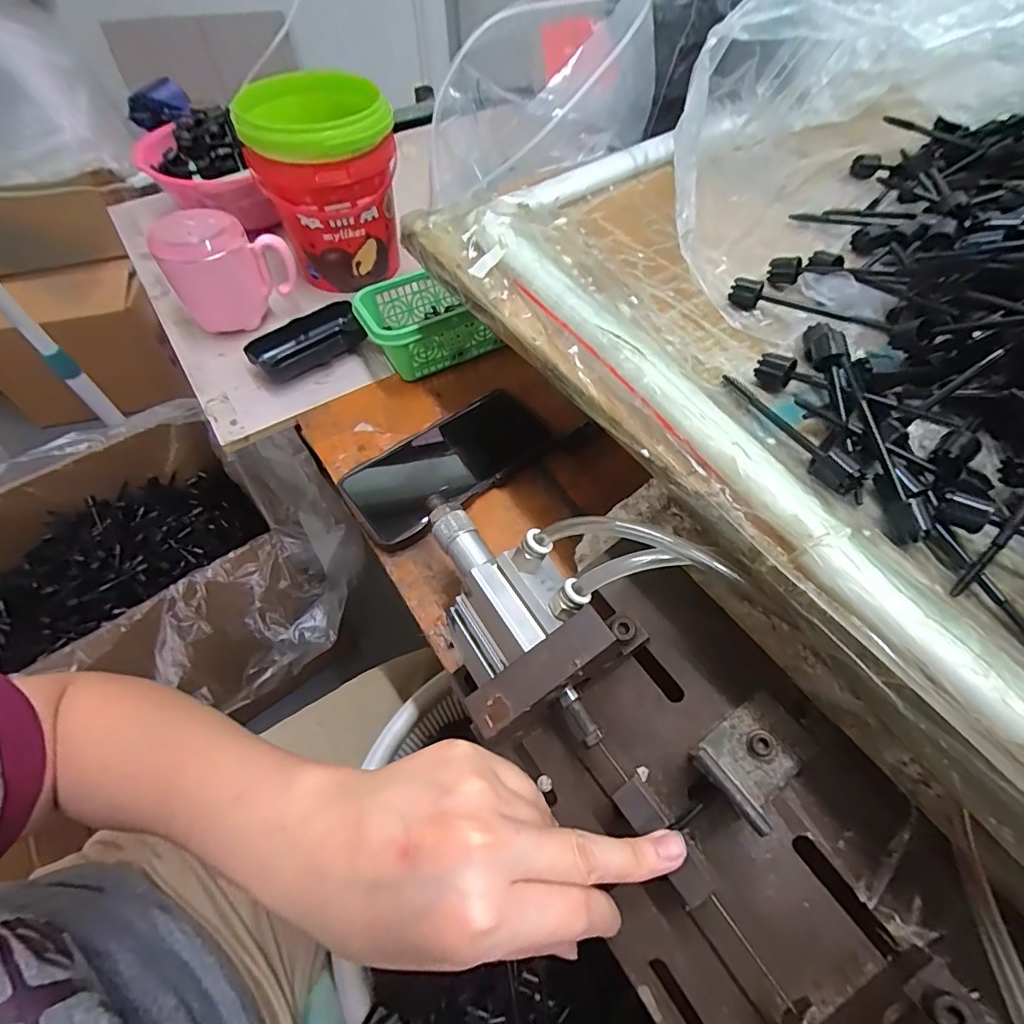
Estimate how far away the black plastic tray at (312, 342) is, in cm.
47.9
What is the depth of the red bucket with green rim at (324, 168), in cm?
50.5
